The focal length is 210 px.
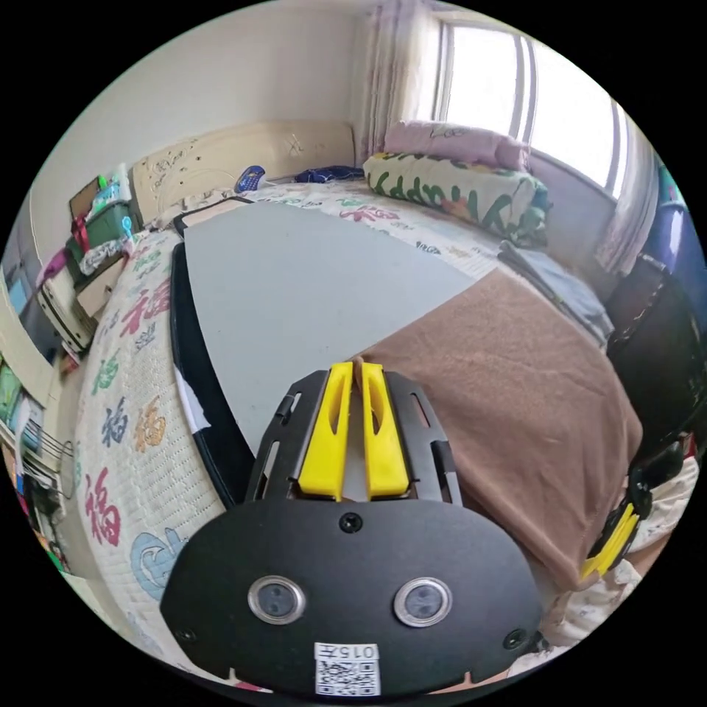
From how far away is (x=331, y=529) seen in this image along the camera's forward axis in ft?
0.14

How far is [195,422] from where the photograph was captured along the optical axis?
6.68 inches

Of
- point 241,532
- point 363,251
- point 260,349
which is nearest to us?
point 241,532

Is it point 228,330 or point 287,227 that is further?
point 287,227

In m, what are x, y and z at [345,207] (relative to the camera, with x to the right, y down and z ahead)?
(-0.040, -0.571, 0.644)

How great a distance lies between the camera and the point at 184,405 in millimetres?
178

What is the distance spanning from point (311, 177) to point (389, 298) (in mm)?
1566

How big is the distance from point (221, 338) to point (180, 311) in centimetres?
13.7

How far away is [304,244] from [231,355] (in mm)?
304

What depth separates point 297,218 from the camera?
0.53 metres

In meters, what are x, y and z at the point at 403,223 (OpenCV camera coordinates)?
(0.144, -0.419, 0.539)

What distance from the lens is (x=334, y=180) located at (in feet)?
3.92

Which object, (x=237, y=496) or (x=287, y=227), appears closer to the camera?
(x=237, y=496)

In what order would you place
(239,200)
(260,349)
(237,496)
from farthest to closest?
1. (239,200)
2. (260,349)
3. (237,496)

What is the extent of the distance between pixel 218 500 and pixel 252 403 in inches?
3.99

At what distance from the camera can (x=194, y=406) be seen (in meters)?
0.18

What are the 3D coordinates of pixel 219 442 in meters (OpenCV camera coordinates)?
(-0.130, 0.077, 0.161)

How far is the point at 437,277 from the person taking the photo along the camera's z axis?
1.083ft

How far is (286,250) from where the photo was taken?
379mm

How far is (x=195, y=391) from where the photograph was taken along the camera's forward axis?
189mm

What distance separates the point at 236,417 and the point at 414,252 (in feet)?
1.38

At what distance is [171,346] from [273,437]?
0.28 meters
